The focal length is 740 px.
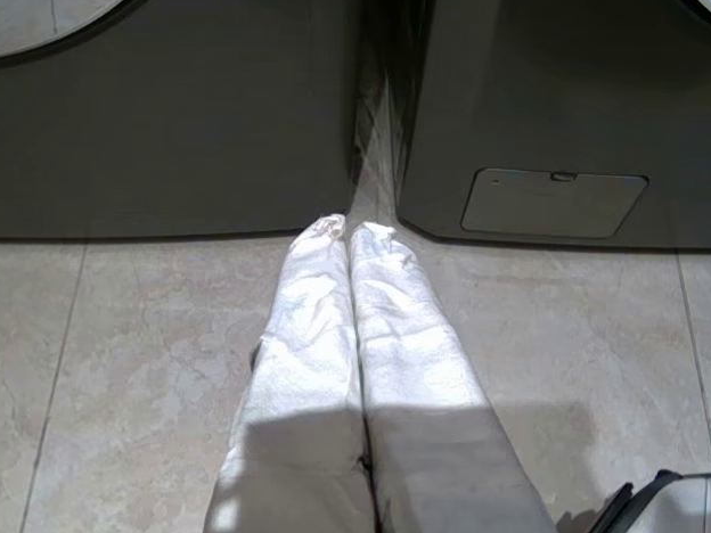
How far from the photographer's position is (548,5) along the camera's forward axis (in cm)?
56.6

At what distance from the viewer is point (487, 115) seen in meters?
0.678

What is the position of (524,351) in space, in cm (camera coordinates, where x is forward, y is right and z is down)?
(81.9, 18.0, 9.2)

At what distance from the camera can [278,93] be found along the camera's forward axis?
2.180ft

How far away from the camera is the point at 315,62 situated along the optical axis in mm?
640

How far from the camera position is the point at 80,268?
85.6 cm

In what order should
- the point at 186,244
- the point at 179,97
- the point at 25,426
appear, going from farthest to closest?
the point at 186,244
the point at 25,426
the point at 179,97

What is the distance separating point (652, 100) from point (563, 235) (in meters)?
0.220

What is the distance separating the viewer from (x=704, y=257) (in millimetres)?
883

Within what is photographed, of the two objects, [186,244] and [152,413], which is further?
[186,244]

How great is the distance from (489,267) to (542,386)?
0.152 metres

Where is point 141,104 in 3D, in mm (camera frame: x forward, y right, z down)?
(659, -194, -147)

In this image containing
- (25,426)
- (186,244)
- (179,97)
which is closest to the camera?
(179,97)

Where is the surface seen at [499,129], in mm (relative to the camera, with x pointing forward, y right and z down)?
(692, 128, -124)

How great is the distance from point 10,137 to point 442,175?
1.401 ft

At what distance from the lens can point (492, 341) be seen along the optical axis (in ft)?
2.703

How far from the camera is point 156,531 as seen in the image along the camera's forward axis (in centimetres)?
70.5

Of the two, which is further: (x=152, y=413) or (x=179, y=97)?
(x=152, y=413)

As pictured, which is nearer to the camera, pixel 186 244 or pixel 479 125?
pixel 479 125

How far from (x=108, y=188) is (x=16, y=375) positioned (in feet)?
0.766

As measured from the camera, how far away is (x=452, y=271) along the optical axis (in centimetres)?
86.6

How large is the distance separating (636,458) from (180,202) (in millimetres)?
541

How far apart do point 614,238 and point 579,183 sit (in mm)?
120
